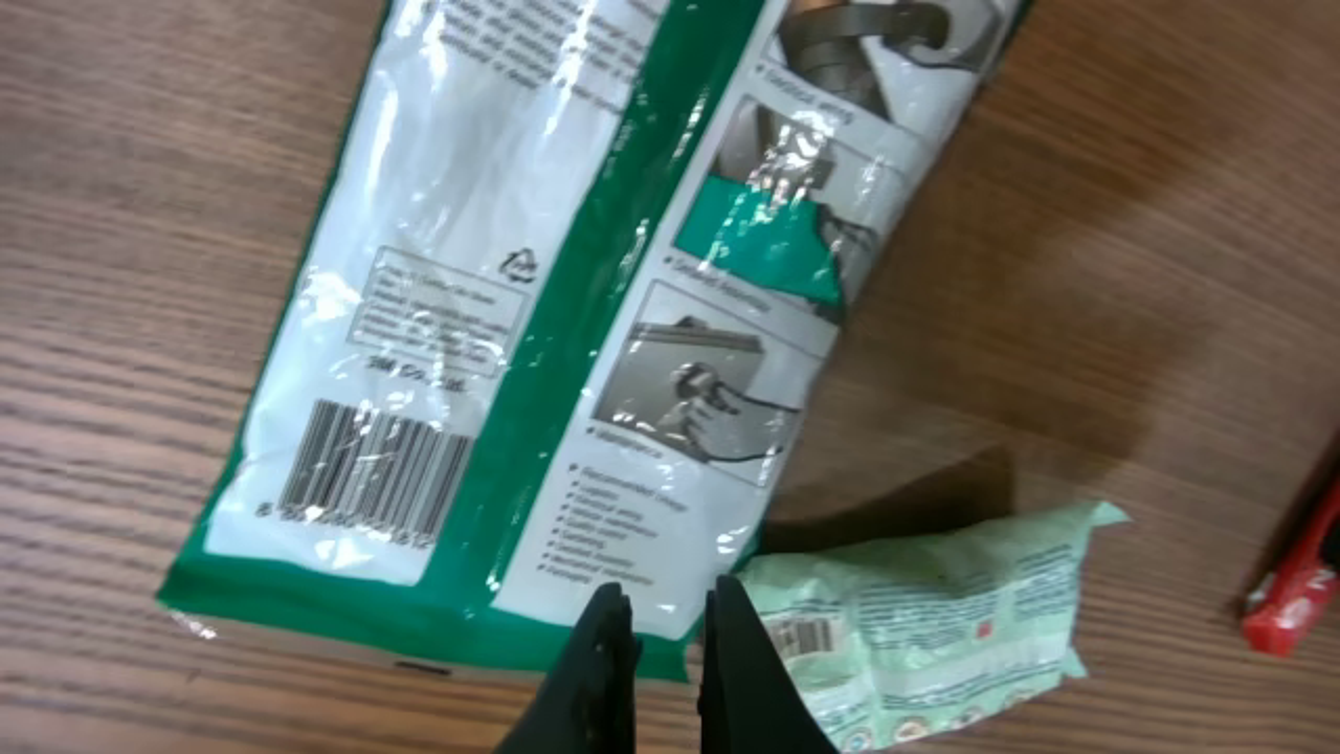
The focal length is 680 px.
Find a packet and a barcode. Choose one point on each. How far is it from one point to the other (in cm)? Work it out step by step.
Packet: at (635, 166), depth ≈ 15.4 cm
Barcode: at (380, 463), depth ≈ 16.0 cm
Difference in the image plane ≈ 9.1 cm
Depth difference = 16.0 - 15.4 = 0.6 cm
Distance = sqrt(difference in the image plane^2 + depth difference^2) = sqrt(9.1^2 + 0.6^2) = 9.1 cm
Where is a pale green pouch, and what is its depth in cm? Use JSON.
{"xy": [918, 625], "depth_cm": 19.7}
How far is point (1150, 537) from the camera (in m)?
0.248
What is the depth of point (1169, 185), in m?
0.200
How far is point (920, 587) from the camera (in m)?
0.196
